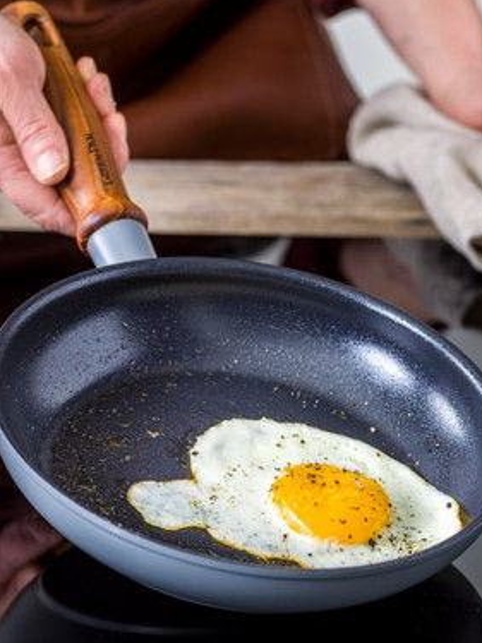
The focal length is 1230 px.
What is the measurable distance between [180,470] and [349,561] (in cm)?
14

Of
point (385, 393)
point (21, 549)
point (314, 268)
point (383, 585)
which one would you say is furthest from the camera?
point (314, 268)

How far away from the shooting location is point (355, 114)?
55.5 inches

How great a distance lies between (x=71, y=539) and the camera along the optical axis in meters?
0.68

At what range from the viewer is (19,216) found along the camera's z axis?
122 centimetres

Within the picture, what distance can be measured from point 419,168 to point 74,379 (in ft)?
1.73

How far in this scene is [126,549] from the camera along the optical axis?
64cm

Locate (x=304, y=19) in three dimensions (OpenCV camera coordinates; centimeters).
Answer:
(8, -39, 158)

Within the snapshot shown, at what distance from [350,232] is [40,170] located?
42 centimetres

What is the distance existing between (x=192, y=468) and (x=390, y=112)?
25.9 inches

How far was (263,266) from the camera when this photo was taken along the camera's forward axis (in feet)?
3.09

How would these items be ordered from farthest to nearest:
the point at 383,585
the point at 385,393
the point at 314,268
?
the point at 314,268 → the point at 385,393 → the point at 383,585

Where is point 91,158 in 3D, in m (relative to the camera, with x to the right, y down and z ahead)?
(-0.11, -0.12, 0.92)

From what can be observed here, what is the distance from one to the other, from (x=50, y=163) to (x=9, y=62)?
0.34 ft

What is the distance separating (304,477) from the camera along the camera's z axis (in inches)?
30.9

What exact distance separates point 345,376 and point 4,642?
355mm

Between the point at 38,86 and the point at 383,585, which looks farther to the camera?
the point at 38,86

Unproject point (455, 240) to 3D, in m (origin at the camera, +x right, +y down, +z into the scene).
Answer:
(0.21, -0.08, 1.20)

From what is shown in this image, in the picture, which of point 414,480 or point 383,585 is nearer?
point 383,585

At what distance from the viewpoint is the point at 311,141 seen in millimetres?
1548

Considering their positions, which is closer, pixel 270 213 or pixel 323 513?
pixel 323 513

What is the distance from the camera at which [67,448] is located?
2.72ft

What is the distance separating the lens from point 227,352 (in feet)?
3.13
